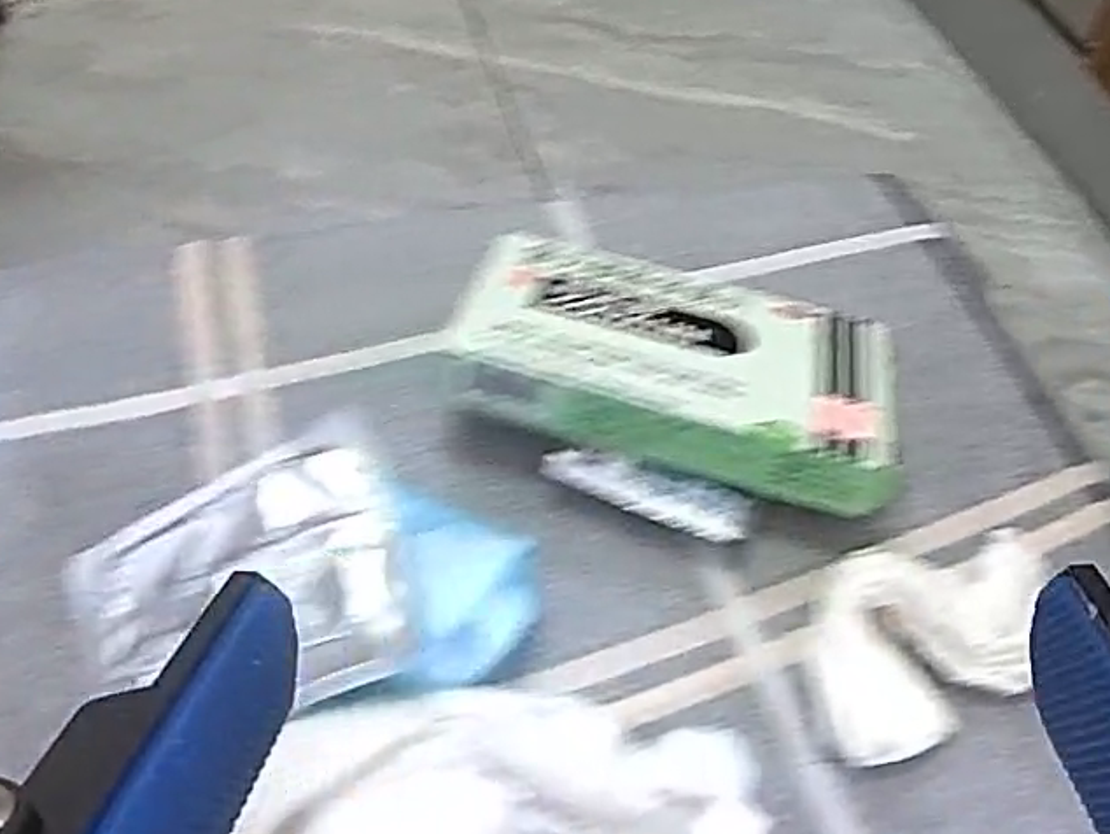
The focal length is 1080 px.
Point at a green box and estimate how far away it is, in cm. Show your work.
Location: (741, 386)
Endpoints: (456, 311), (897, 430)
Size in pixels = sqrt((897 - 456)**2 + (430 - 311)**2) = 457 px
Physical size ~ 13.1 cm
Distance = focal length * physical size / size in pixels = 1080 * 13.1 / 457 = 31.0 cm
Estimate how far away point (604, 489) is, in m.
0.295
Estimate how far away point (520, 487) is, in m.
0.303
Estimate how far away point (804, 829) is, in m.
0.247
